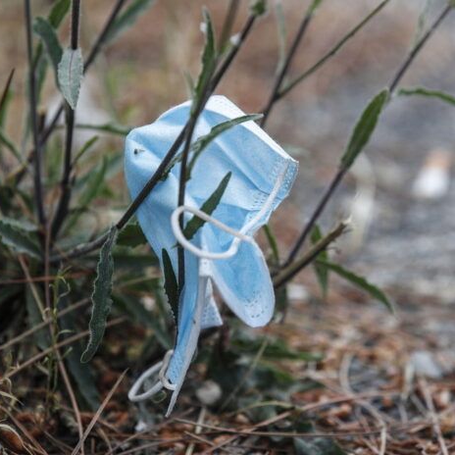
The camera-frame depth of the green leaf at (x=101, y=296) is six hundred seventy-seven millimetres.
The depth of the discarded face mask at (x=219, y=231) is six hundred ninety millimetres.
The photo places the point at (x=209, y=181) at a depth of six hundred ninety-four millimetres.
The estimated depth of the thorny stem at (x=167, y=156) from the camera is six hundred sixty-nine millimetres.
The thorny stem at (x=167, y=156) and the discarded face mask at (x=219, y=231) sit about fifty-three millimetres from each other.
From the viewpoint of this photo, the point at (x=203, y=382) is eight hundred twenty-one millimetres away.
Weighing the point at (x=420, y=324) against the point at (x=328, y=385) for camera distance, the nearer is the point at (x=328, y=385).
